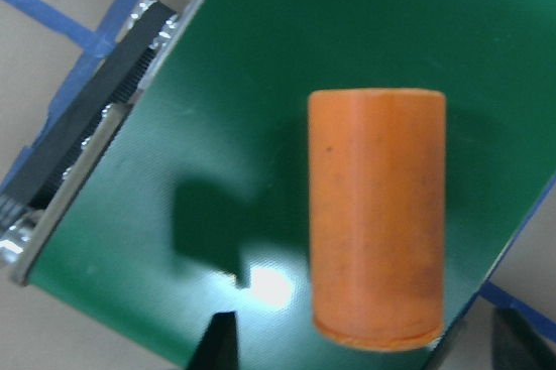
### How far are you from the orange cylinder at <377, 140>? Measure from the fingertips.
Looks like 65 mm.

